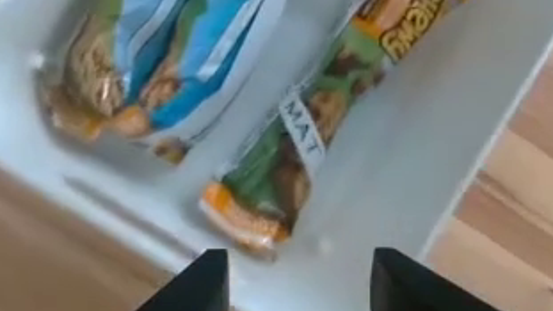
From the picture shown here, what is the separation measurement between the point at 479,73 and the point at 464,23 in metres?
0.034

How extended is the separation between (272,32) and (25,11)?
95 millimetres

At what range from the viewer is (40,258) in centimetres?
22.4

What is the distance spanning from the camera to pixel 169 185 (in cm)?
22.8

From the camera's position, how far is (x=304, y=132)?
0.214 m

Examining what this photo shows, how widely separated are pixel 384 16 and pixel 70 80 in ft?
0.389

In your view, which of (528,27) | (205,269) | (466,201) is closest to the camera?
(205,269)

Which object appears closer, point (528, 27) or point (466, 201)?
point (528, 27)

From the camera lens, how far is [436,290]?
3.33 inches

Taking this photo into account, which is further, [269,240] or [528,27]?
[269,240]

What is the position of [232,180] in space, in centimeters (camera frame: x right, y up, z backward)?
(-1.7, -0.9, -21.6)

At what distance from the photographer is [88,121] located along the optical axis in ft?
0.652

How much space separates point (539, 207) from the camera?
0.256 metres

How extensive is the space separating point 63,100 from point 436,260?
16.5 cm

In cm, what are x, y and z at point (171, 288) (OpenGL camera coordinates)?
(-1.6, -2.0, -8.5)

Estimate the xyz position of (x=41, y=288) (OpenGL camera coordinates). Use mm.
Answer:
(-95, -54, -224)

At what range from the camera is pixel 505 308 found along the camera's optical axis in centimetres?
25.5

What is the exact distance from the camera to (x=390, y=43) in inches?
8.73

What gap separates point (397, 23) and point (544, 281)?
132 mm

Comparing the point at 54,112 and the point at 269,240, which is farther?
the point at 269,240

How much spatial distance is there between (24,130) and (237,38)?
3.05 inches

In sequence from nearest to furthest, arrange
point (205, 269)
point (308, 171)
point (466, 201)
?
point (205, 269) < point (308, 171) < point (466, 201)

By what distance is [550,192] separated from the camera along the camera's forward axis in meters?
0.256
